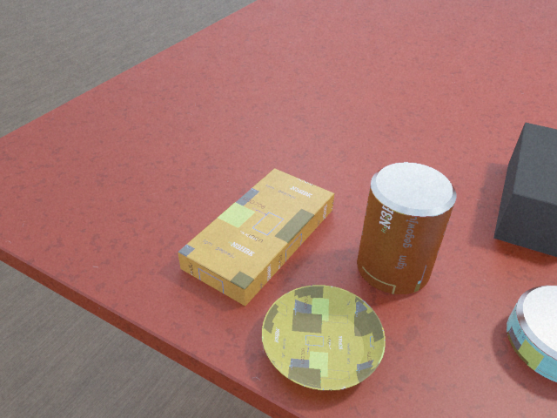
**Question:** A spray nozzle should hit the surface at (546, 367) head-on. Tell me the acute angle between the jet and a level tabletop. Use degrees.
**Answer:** 0

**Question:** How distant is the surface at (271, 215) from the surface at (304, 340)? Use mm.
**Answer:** 144

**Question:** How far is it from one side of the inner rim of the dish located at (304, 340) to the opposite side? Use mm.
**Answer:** 103

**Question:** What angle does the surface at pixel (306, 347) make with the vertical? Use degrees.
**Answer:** 90

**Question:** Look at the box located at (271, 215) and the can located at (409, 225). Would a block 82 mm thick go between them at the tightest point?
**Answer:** nope

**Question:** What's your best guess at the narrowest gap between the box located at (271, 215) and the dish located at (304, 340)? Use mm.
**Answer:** 28

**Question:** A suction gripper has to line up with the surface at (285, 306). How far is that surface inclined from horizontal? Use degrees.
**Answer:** 47

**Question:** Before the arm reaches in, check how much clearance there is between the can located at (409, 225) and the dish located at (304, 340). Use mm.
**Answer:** 31

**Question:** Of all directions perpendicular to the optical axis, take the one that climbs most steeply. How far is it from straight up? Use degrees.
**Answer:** 41

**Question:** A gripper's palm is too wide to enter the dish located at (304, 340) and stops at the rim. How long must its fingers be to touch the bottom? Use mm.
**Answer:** 16

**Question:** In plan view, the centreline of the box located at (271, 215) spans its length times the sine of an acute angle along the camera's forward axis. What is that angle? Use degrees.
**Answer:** 56

